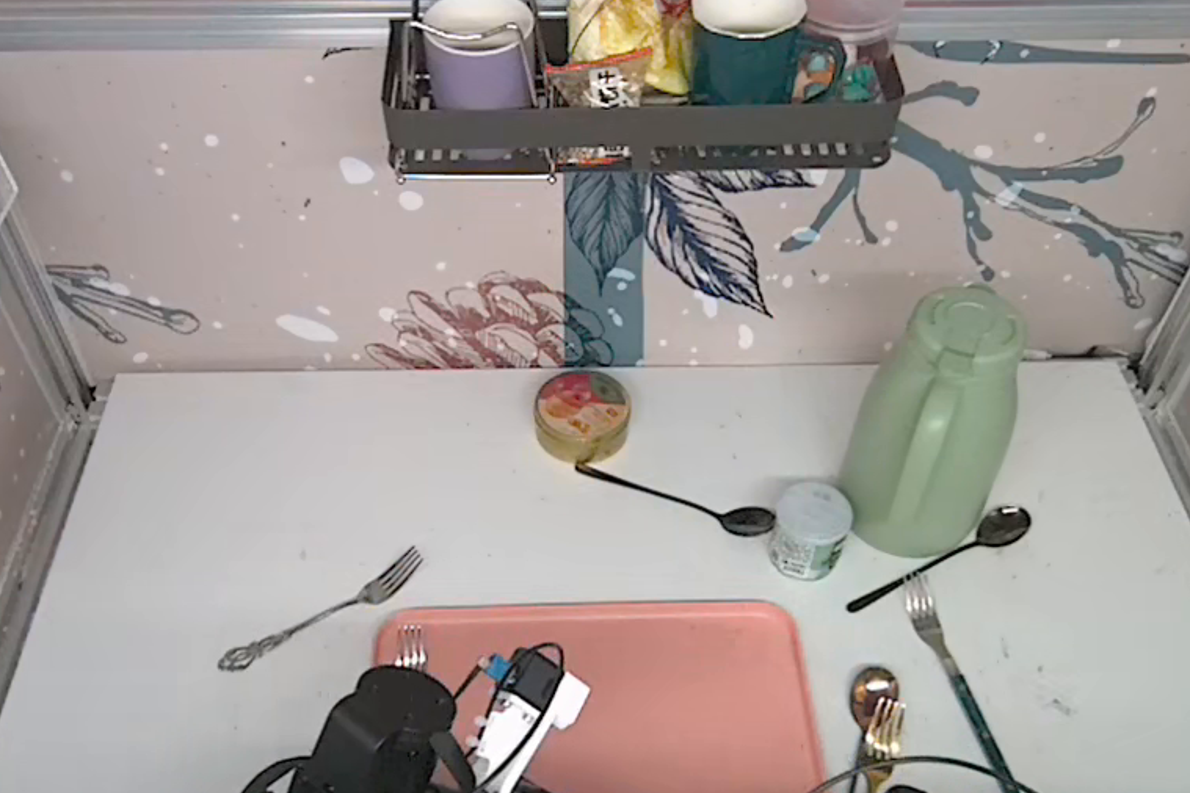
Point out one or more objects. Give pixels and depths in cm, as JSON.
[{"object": "round gold tin", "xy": [580, 419], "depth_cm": 115.6}, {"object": "green thermos jug", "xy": [930, 433], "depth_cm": 91.9}, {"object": "black spoon near tin", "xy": [739, 519], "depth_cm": 111.4}, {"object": "ornate silver fork", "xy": [369, 596], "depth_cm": 106.2}]
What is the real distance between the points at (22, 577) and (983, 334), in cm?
93.2
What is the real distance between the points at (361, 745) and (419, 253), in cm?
66.5
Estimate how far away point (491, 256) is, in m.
1.178
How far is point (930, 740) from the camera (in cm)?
96.8
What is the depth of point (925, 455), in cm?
92.5
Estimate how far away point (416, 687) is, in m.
0.633
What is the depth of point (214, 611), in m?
1.046
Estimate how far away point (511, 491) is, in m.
1.150
